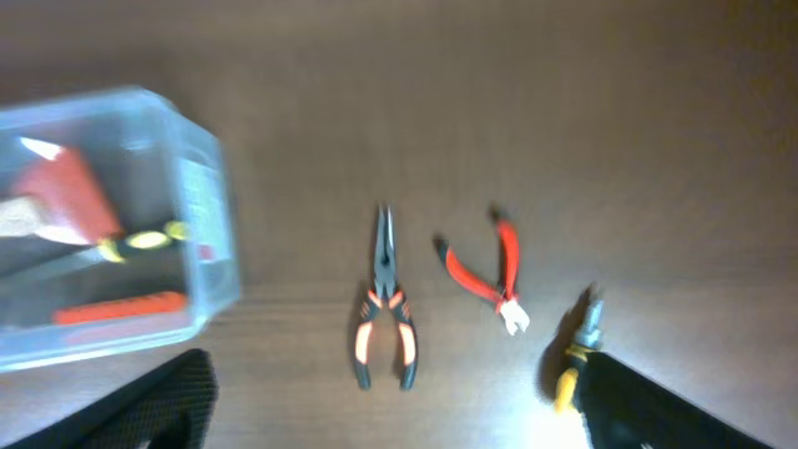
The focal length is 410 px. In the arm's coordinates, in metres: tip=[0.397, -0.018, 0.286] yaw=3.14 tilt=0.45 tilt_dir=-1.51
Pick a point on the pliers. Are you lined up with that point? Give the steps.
Pliers: at (387, 293)
Going straight down, the gripper lands at: (405, 267)
Error right in the image ≈ -0.017 m
Error up in the image ≈ -0.023 m
Image right, in the arm's axes = (cos(yaw), sin(yaw)) = (cos(3.14), sin(3.14)) = (-1.000, 0.002)
Image up, in the arm's axes = (-sin(yaw), cos(yaw)) = (-0.002, -1.000)
Move = error right · image right + error up · image up = -0.017 · (-1.000, 0.002) + (-0.023) · (-0.002, -1.000) = (0.017, 0.023) m
Goal = tip + move = (0.397, -0.018) + (0.017, 0.023) = (0.414, 0.005) m
Length of the move = √(0.017² + 0.023²) = 0.029 m
Lined up (within 0.02 m)? 0.029 ≥ 0.02, so no
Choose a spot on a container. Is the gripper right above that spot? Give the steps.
Container: at (151, 155)
Going straight down, the gripper lands at: (405, 267)
Error right in the image ≈ -0.249 m
Error up in the image ≈ 0.108 m
Image right, in the arm's axes = (cos(yaw), sin(yaw)) = (cos(3.14), sin(3.14)) = (-1.000, 0.002)
Image up, in the arm's axes = (-sin(yaw), cos(yaw)) = (-0.002, -1.000)
Move = error right · image right + error up · image up = -0.249 · (-1.000, 0.002) + 0.108 · (-0.002, -1.000) = (0.249, -0.108) m
Goal = tip + move = (0.397, -0.018) + (0.249, -0.108) = (0.646, -0.126) m
Length of the move = √(0.249² + (-0.108)²) = 0.271 m
Lined up (within 0.02 m)? 0.271 ≥ 0.02, so no
